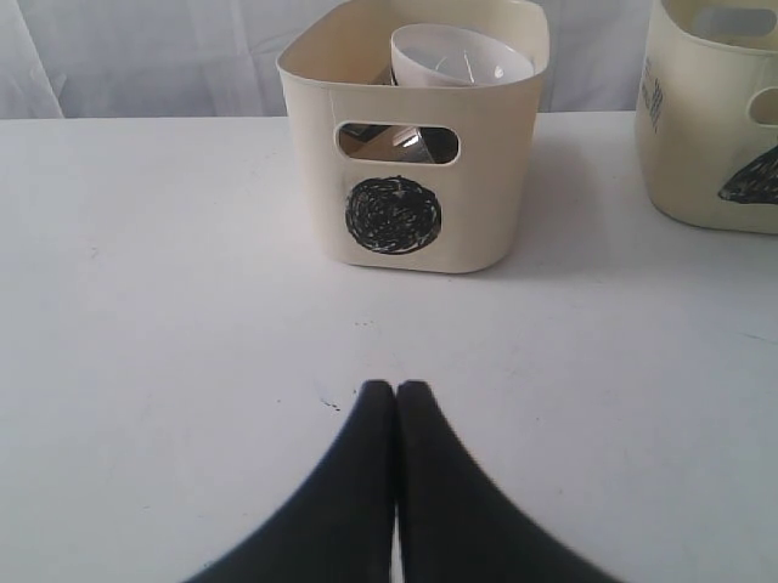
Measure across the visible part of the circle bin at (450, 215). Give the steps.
Actual size: about 15.5 cm
Opposite edges: (293, 136), (531, 136)
Size in pixels = 531 - 293 = 238 px
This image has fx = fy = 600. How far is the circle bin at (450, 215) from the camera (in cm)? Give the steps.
Distance = focal length * actual size / size in pixels = 600 * 15.5 / 238 = 39.1 cm
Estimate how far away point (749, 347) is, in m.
0.372
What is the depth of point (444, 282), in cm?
43.4
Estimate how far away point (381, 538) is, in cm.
6.8
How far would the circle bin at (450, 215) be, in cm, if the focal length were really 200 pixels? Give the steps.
Distance = focal length * actual size / size in pixels = 200 * 15.5 / 238 = 13.0 cm
